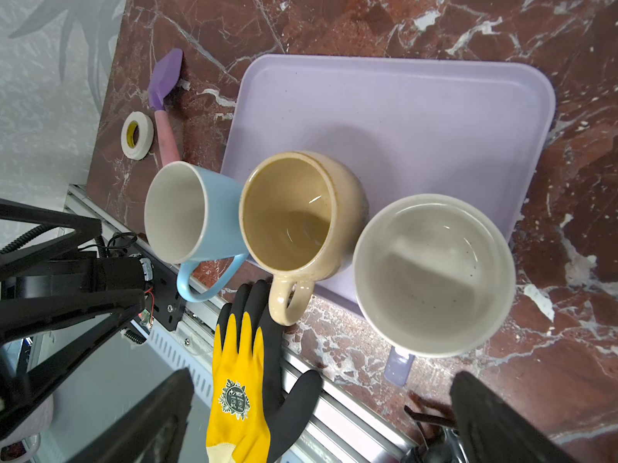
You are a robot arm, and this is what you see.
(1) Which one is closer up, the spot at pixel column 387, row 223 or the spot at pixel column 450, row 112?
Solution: spot at pixel column 387, row 223
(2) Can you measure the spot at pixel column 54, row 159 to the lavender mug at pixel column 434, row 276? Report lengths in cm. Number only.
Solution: 70.8
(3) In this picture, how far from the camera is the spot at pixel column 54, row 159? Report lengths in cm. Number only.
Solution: 53.5
